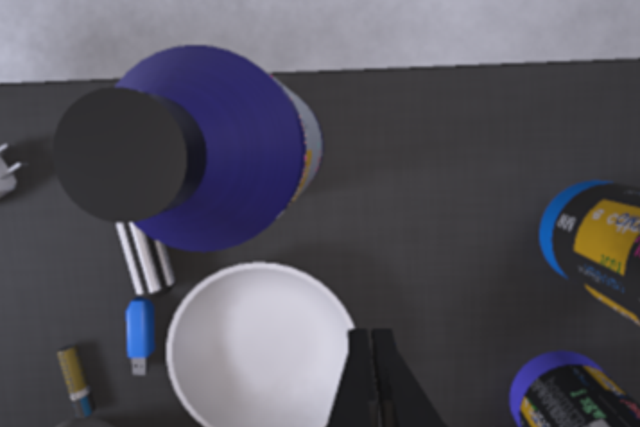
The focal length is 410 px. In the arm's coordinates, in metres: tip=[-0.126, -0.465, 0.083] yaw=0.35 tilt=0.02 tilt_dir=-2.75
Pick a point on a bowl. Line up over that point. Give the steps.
Bowl: pixel (259, 354)
Spot straight below the gripper: (361, 243)
Offset right in the image: about -0.064 m
Offset up in the image: about -0.067 m
Image right, in the arm's axes = (cos(yaw), sin(yaw)) = (cos(0.35), sin(0.35)) = (0.939, 0.343)
Image up, in the arm's axes = (-sin(yaw), cos(yaw)) = (-0.343, 0.939)
Move = offset right * image right + offset up * image up = -0.064 * (0.939, 0.343) + (-0.067) * (-0.343, 0.939) = (-0.037, -0.085) m
New position = tip + move = (-0.126, -0.465) + (-0.037, -0.085) = (-0.163, -0.550) m
Length of the move = sqrt((-0.037)^2 + (-0.085)^2) = 0.093 m
Lined up before the move (within 0.02 m)? 0.093 >= 0.02, so no
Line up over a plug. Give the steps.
Plug: pixel (140, 334)
Spot straight below the gripper: (361, 243)
Offset right in the image: about -0.133 m
Offset up in the image: about -0.049 m
Image right, in the arm's axes = (cos(yaw), sin(yaw)) = (cos(0.35), sin(0.35)) = (0.939, 0.343)
Image up, in the arm's axes = (-sin(yaw), cos(yaw)) = (-0.343, 0.939)
Move = offset right * image right + offset up * image up = -0.133 * (0.939, 0.343) + (-0.049) * (-0.343, 0.939) = (-0.108, -0.092) m
New position = tip + move = (-0.126, -0.465) + (-0.108, -0.092) = (-0.234, -0.557) m
Length of the move = sqrt((-0.108)^2 + (-0.092)^2) = 0.142 m
Lined up before the move (within 0.02 m)? 0.142 >= 0.02, so no
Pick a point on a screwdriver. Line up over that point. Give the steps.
Screwdriver: pixel (146, 262)
Spot straight below the gripper: (361, 243)
Offset right in the image: about -0.122 m
Offset up in the image: about -0.004 m
Image right, in the arm's axes = (cos(yaw), sin(yaw)) = (cos(0.35), sin(0.35)) = (0.939, 0.343)
Image up, in the arm's axes = (-sin(yaw), cos(yaw)) = (-0.343, 0.939)
Move = offset right * image right + offset up * image up = -0.122 * (0.939, 0.343) + (-0.004) * (-0.343, 0.939) = (-0.113, -0.046) m
New position = tip + move = (-0.126, -0.465) + (-0.113, -0.046) = (-0.239, -0.511) m
Length of the move = sqrt((-0.113)^2 + (-0.046)^2) = 0.122 m
Lined up before the move (within 0.02 m)? 0.122 >= 0.02, so no
